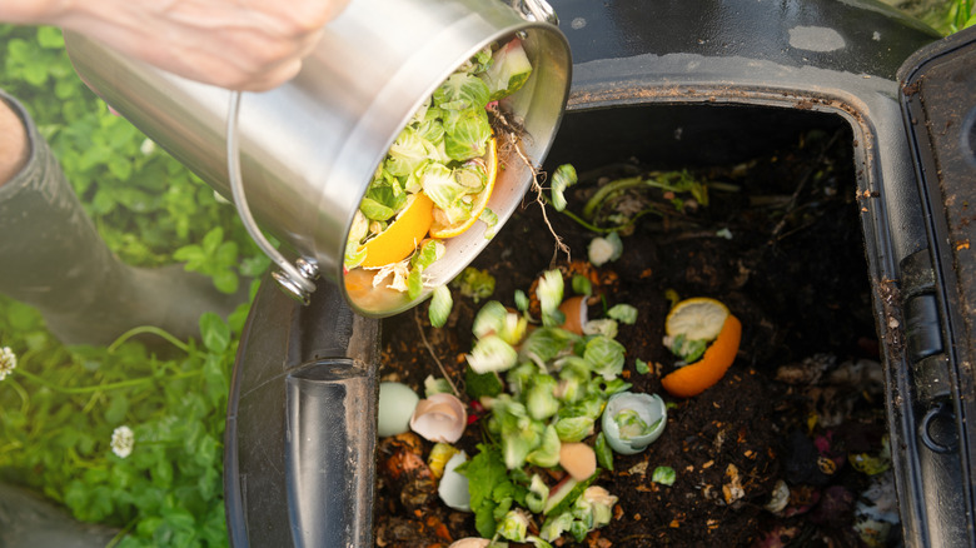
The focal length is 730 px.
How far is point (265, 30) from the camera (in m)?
0.283
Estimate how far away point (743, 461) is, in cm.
53.3
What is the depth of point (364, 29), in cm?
31.2
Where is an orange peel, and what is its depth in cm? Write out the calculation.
Pixel: (478, 200)
Endpoints: (442, 238), (497, 144)
Apparent span = √((497 − 442)² + (238 − 144)²) = 109 px
Real span ≈ 6.2 cm
Distance = focal length × real span / apparent span = 730 × 6.2 / 109 = 41.5 cm
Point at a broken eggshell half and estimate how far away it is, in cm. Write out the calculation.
Pixel: (631, 416)
Endpoints: (607, 441), (662, 399)
Apparent span = √((662 − 607)² + (441 − 399)²) = 69 px
Real span ≈ 5.0 cm
Distance = focal length × real span / apparent span = 730 × 5.0 / 69 = 52.9 cm
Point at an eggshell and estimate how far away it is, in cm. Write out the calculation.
Pixel: (439, 418)
Endpoints: (411, 419), (467, 417)
Apparent span = √((467 − 411)² + (419 − 417)²) = 56 px
Real span ≈ 4.1 cm
Distance = focal length × real span / apparent span = 730 × 4.1 / 56 = 53.4 cm
